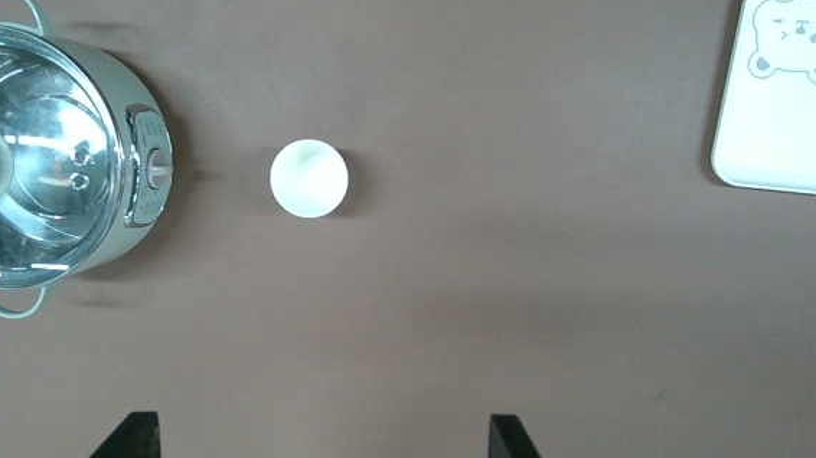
Query: For a robot that picked up the white cup at (307,169), which way would it carry it to reach the cream bear tray at (766,130), left or right in the frame?
Result: right
Query: quick one: does the cream bear tray at (766,130) move right or left to get to the pot at (32,151)?
Result: left
Query: Is the white cup at (307,169) too wide to fit in the gripper, which opens to 100 mm?
Result: nope
